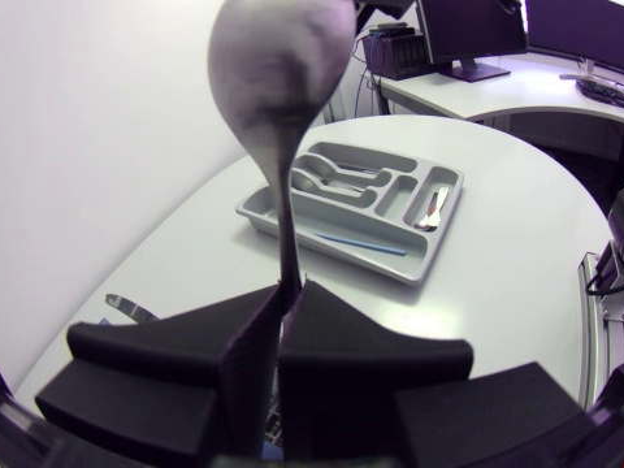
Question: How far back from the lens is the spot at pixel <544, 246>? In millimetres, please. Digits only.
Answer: 376

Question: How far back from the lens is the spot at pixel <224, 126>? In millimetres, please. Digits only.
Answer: 826

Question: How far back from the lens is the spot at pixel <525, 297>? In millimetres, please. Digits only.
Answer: 331

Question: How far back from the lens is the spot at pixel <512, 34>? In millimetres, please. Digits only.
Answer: 916

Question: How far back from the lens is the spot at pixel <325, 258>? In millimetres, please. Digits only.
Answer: 483

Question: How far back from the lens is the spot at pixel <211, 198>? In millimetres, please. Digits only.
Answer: 712

